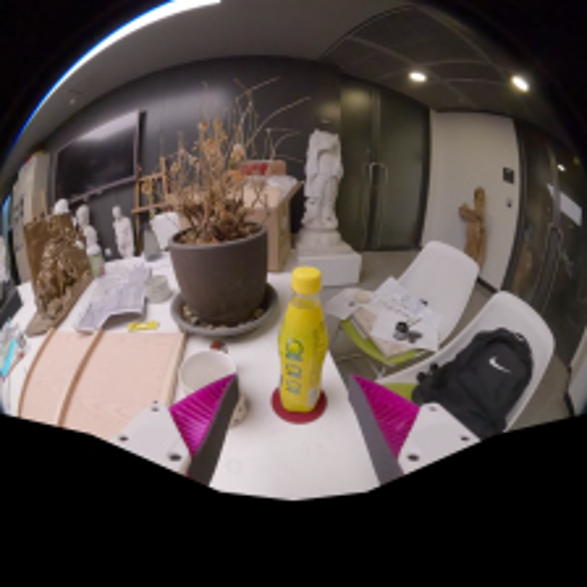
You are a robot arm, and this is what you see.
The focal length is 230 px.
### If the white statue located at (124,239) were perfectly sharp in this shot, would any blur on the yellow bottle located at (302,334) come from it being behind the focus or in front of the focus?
In front of the focus.

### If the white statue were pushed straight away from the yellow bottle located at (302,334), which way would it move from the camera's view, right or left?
Left.

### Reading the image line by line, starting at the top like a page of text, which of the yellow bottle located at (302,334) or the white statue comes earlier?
The white statue.

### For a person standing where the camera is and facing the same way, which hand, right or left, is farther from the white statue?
Right.

